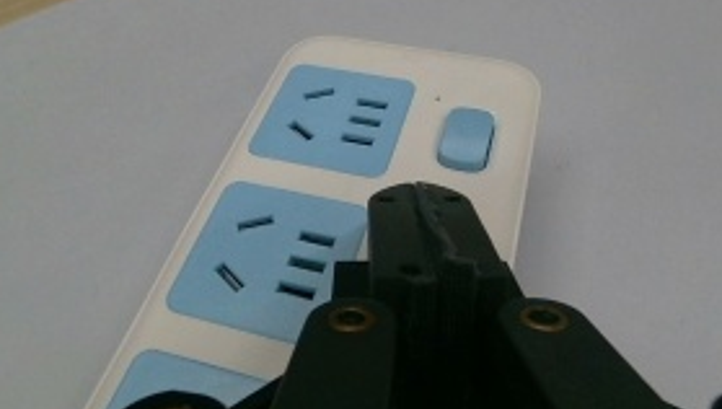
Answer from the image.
How far is point (x=34, y=213) to the power strip at (x=500, y=115)? A rough figure will do.
Answer: About 14 centimeters
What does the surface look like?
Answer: It is a plain, smooth, light grey surface.
Depth-wise, which is further back, the power strip at (x=500, y=115) or point (x=531, y=187)?
Answer: Point (x=531, y=187)
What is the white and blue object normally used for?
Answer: It is used to plug in several electrical devices at once.
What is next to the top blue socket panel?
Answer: A blue rocker switch is to the right of it.
